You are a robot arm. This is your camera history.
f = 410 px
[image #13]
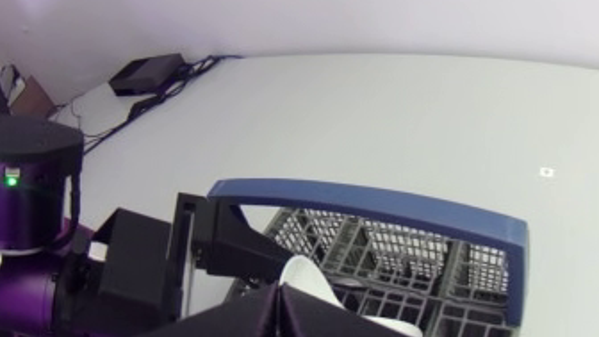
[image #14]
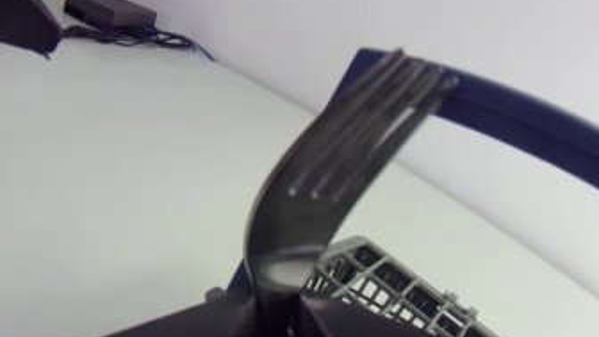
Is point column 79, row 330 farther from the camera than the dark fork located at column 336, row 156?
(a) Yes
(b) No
(a) Yes
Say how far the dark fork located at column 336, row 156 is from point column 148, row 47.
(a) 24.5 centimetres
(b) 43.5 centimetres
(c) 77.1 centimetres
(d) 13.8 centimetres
(c) 77.1 centimetres
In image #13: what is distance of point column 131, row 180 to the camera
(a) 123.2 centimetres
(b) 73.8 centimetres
(b) 73.8 centimetres
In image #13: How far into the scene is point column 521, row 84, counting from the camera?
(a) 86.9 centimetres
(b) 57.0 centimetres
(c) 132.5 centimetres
(b) 57.0 centimetres
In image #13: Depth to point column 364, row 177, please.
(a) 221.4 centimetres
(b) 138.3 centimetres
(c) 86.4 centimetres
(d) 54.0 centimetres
(d) 54.0 centimetres
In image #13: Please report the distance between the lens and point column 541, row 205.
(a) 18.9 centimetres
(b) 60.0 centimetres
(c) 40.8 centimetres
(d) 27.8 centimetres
(c) 40.8 centimetres
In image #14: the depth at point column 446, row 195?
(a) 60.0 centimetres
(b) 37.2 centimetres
(a) 60.0 centimetres
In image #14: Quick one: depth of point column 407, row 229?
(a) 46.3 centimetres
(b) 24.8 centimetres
(a) 46.3 centimetres
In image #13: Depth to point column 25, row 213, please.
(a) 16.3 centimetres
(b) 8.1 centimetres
(a) 16.3 centimetres
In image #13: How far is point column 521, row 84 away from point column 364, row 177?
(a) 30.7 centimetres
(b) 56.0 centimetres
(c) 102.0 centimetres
(a) 30.7 centimetres
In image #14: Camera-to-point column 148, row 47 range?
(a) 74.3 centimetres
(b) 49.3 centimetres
(a) 74.3 centimetres
